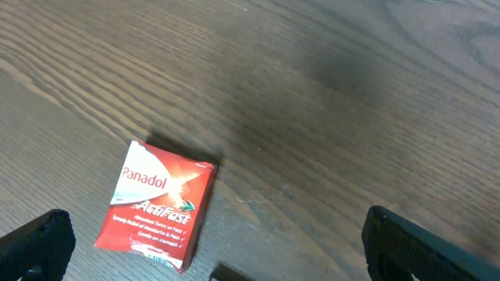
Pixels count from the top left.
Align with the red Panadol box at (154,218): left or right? Left, that's it.
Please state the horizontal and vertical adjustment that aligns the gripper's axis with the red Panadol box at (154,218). It's 41 mm left and 96 mm down.
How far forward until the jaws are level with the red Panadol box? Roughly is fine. Roughly 100 mm.
